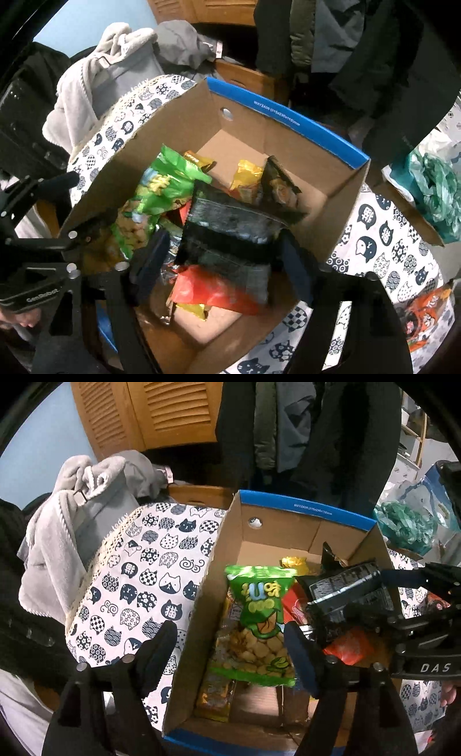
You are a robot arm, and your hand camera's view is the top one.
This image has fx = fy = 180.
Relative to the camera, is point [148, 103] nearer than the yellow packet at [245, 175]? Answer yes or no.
No
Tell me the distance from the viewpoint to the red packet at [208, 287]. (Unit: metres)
0.154 m
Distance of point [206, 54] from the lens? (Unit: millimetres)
573 mm
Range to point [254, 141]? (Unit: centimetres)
25.2 cm
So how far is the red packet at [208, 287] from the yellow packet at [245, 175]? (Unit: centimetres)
14.7 cm
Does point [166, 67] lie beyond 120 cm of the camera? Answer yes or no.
No
